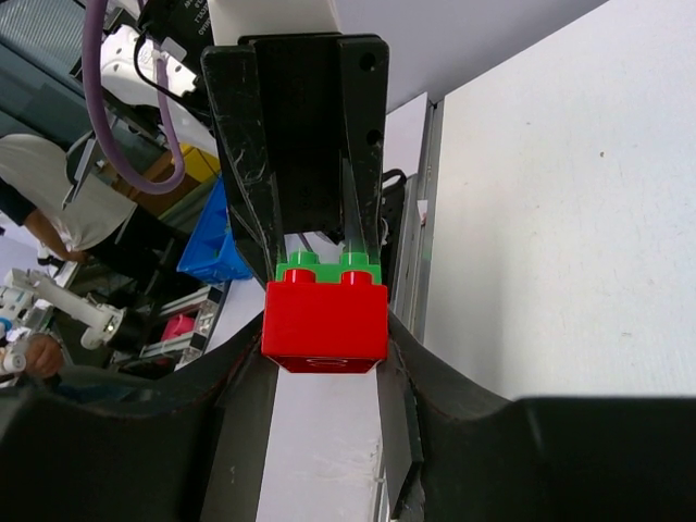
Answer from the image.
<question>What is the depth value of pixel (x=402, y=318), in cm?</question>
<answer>52.5</answer>
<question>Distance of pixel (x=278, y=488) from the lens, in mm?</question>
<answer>530</answer>
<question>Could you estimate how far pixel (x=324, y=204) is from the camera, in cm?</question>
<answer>23.6</answer>
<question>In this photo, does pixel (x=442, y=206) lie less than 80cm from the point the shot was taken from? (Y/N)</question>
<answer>Y</answer>
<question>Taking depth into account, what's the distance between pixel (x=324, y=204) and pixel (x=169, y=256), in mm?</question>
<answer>1840</answer>
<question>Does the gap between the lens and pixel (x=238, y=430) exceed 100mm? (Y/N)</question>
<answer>N</answer>
